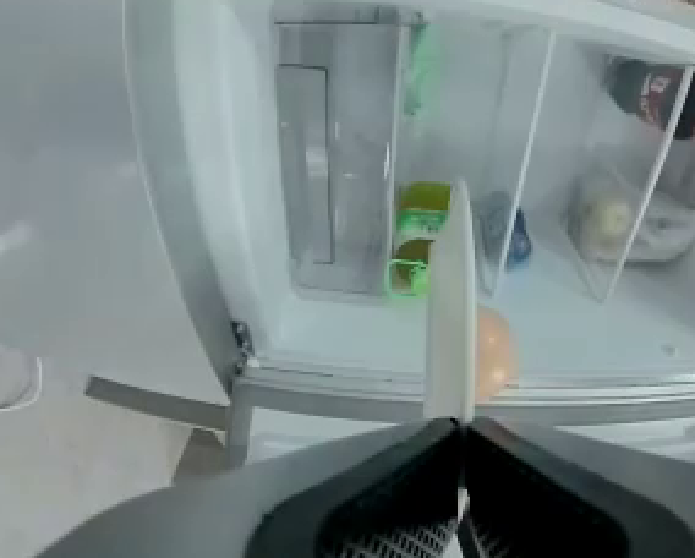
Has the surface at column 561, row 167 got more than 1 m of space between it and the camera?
no
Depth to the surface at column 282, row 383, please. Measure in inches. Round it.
18
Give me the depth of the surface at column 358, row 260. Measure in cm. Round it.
52
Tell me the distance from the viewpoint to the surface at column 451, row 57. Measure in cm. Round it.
58
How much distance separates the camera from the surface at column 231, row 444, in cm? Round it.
42
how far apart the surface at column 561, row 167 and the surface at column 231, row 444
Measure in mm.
738
